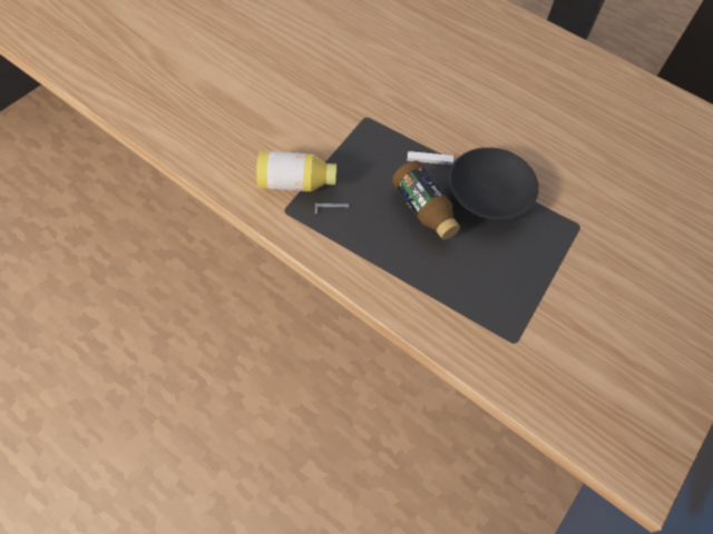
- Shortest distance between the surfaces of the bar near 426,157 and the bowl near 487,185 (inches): 0.8 inches
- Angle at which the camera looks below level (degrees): 60 degrees
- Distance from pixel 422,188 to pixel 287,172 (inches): 7.6 inches
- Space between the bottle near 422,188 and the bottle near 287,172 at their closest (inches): 3.3 inches
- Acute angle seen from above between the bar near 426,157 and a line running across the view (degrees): 5 degrees
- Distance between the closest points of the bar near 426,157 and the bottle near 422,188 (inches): 1.3 inches
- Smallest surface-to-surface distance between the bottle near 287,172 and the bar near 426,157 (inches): 4.6 inches
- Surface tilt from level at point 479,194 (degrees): 0 degrees
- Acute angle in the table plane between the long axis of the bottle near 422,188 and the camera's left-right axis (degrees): 61 degrees
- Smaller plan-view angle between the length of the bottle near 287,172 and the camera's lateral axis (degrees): 3 degrees
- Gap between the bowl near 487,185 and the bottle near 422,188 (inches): 0.5 inches
